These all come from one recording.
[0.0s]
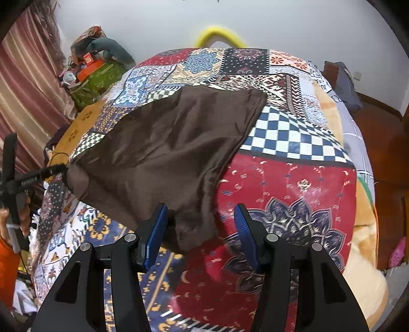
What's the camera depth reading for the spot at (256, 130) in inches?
approximately 7.4 inches
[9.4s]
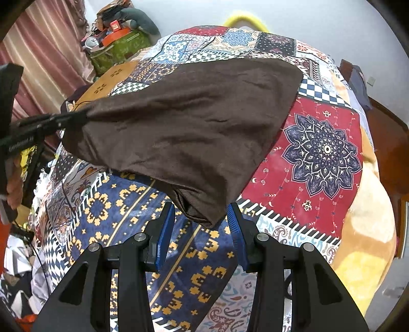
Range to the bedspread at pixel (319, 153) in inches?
approximately 6.0 inches
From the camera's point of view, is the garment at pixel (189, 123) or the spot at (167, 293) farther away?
the garment at pixel (189, 123)
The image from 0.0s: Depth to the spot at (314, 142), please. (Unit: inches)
approximately 5.8 inches
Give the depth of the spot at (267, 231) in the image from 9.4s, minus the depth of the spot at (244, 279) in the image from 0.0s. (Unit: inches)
1.0 inches
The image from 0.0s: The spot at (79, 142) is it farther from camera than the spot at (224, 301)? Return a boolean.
true
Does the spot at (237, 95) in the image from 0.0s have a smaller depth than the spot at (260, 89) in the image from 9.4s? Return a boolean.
false
